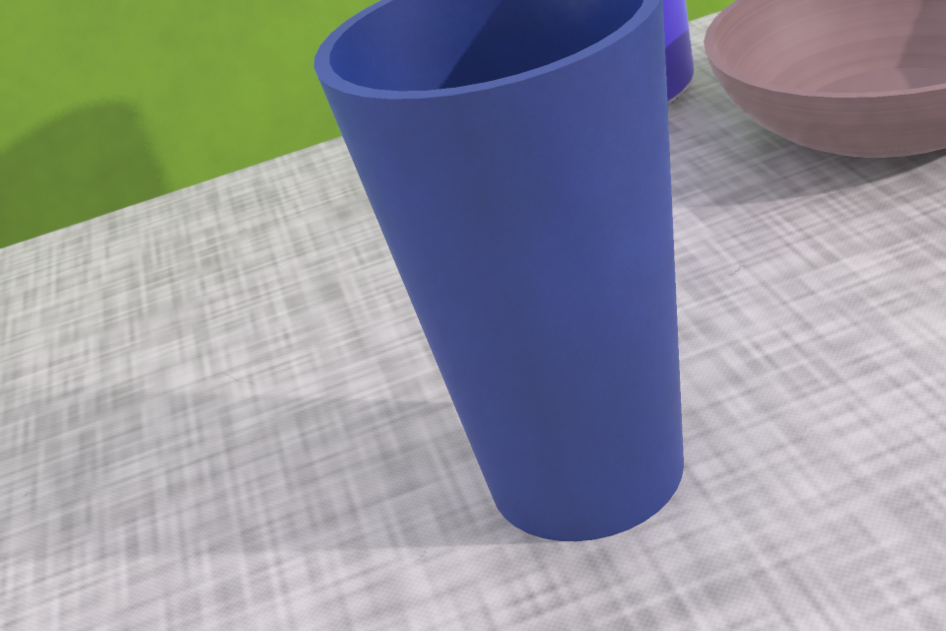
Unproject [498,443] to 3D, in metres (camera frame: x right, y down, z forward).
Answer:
(0.005, 0.027, 0.250)

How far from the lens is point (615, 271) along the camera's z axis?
0.727 feet

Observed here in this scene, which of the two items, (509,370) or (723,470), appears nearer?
(509,370)

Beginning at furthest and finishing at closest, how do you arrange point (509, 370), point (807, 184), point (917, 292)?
point (807, 184) > point (917, 292) > point (509, 370)

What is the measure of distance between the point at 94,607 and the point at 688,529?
14.0 cm

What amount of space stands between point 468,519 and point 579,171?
4.06 inches

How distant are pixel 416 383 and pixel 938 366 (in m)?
0.134

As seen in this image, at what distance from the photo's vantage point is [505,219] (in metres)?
0.209

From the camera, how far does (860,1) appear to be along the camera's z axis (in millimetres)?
418

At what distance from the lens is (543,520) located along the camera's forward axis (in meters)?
0.261

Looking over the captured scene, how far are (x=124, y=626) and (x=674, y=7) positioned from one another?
0.275m

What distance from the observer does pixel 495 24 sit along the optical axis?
25.1cm

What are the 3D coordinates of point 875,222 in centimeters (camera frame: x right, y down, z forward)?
(11.6, -2.7, 34.1)

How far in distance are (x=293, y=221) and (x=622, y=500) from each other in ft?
0.682

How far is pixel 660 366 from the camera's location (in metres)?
0.244

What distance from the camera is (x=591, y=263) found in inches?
8.58

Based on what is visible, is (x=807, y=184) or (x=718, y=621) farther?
(x=807, y=184)

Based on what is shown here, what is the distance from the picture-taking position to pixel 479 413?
9.73 inches

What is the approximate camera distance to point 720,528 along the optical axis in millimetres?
256

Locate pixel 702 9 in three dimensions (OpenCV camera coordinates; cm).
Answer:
(13.9, -18.6, 72.0)

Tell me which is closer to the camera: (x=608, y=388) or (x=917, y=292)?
(x=608, y=388)

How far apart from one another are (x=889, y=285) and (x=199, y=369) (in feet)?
0.652

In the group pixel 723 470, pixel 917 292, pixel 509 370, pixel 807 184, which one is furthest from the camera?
pixel 807 184
